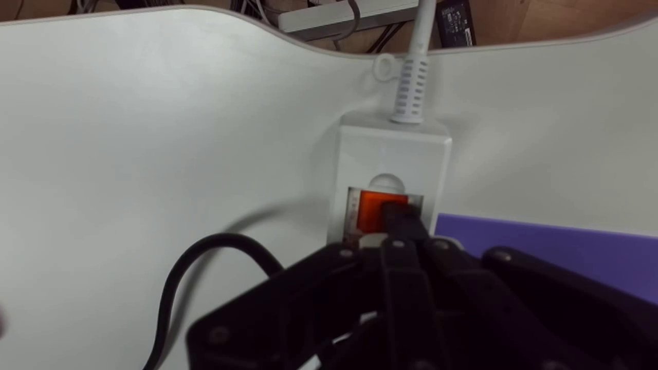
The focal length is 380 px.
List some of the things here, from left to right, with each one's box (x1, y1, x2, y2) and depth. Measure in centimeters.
1. white switch box: [327, 112, 452, 243]; 15.8 cm
2. purple mat: [435, 214, 658, 304]; 20.9 cm
3. black power adapter: [435, 0, 476, 48]; 81.4 cm

